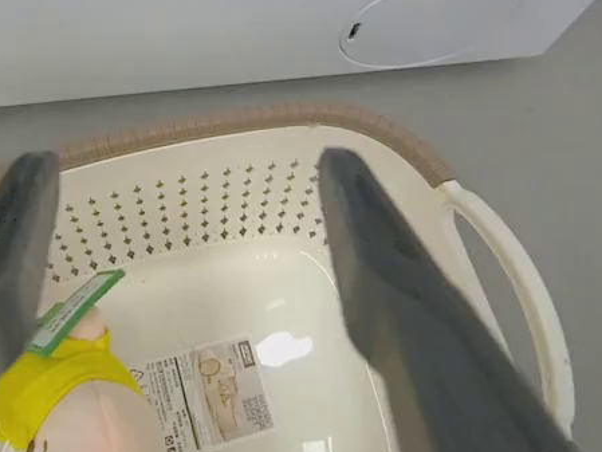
Seen from the camera, the point at (x=172, y=58) lies at a depth of 426 mm.
Seen from the camera, the point at (x=382, y=62) lies at a depth of 482 mm.
Seen from the camera, the point at (x=334, y=327) lies at a depth of 450 mm.
Seen from the camera, the point at (x=278, y=427) lies at a depth of 428 mm.
